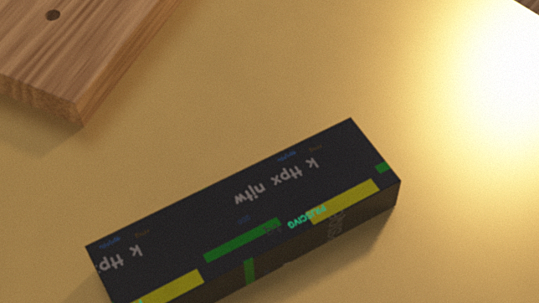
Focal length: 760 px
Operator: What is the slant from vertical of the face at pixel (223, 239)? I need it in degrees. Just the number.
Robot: 90
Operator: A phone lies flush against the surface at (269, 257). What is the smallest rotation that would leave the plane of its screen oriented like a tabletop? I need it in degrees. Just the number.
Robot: 90
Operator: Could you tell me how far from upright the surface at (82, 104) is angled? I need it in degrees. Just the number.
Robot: 0
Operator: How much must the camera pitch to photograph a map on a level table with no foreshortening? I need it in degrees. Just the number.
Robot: 34
